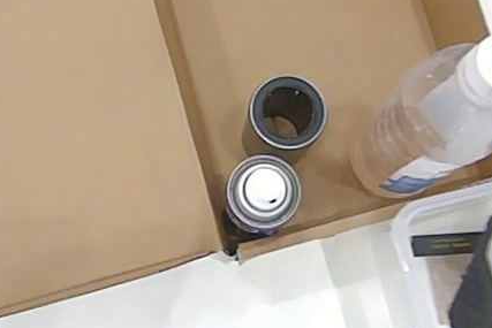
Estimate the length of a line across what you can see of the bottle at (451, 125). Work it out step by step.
Real size ≈ 6.6 cm
Edge pixels: (418, 63), (473, 165)
Apparent size = √((473 - 418)² + (165 - 63)²) = 116 px
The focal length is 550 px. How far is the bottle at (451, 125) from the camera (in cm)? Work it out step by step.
Depth = focal length × real size / apparent size = 550 × 6.6 / 116 = 31.3 cm
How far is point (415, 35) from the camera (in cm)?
44.3
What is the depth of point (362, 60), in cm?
43.9
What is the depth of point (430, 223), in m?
0.421
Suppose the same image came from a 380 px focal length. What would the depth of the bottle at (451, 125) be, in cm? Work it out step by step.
Depth = focal length × real size / apparent size = 380 × 6.6 / 116 = 21.6 cm
